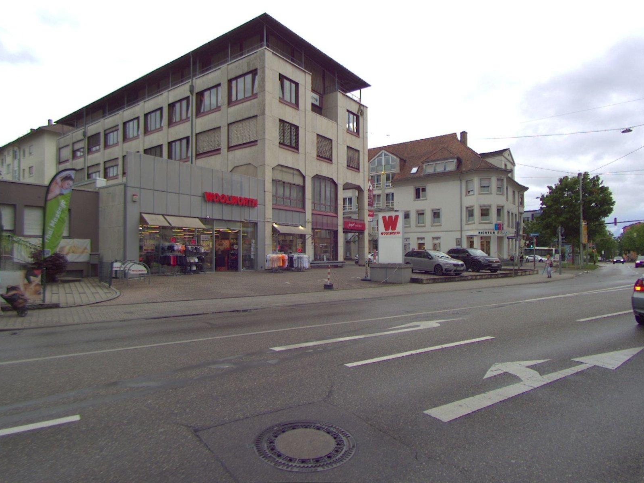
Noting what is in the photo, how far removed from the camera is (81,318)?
939 centimetres

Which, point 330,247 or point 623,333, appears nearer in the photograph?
point 623,333

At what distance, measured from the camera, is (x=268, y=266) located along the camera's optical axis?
84.7 feet

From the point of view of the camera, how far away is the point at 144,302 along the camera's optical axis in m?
11.7

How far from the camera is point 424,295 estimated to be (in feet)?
45.4

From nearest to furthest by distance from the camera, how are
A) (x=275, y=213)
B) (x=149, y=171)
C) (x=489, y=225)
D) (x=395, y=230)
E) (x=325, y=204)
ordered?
(x=149, y=171)
(x=395, y=230)
(x=275, y=213)
(x=325, y=204)
(x=489, y=225)

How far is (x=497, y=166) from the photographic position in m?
48.1

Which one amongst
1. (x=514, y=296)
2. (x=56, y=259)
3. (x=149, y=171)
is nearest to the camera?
(x=514, y=296)

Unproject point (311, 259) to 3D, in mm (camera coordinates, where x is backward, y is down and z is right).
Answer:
(-29049, 1269, -807)

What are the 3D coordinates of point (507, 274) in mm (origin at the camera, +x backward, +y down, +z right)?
(-25142, 2005, 11558)

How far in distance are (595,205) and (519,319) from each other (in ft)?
151

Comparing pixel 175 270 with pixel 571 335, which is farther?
pixel 175 270

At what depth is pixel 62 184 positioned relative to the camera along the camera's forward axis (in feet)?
36.2

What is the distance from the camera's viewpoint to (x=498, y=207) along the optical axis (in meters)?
49.3

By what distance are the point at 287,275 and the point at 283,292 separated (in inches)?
258

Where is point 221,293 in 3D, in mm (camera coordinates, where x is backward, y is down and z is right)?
(-14152, 1790, -3622)

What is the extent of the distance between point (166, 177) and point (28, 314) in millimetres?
11348

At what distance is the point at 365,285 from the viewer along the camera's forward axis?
17561mm

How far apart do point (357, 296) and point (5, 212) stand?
1547 cm

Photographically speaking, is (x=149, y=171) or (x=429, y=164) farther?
(x=429, y=164)

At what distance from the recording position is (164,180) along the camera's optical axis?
1976 cm

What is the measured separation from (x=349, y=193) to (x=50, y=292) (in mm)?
51568

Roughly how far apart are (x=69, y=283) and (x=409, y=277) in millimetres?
15512
